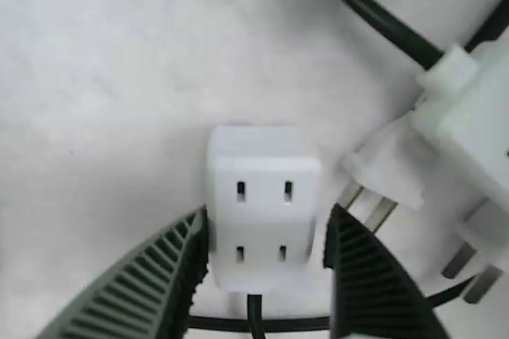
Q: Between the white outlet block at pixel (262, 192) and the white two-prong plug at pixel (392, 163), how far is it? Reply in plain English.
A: From the white two-prong plug at pixel (392, 163) to the white outlet block at pixel (262, 192) it is 1.7 in.
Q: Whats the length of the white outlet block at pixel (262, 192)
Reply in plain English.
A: The real-world length of the white outlet block at pixel (262, 192) comes to approximately 2.0 in.
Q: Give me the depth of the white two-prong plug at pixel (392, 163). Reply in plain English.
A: The white two-prong plug at pixel (392, 163) has a depth from the camera of 4.8 in.
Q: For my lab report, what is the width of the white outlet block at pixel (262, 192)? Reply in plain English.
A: The white outlet block at pixel (262, 192) measures 1.2 in across.
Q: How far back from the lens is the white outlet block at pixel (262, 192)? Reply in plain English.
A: From where the picture was taken, the white outlet block at pixel (262, 192) is about 4.3 in away.
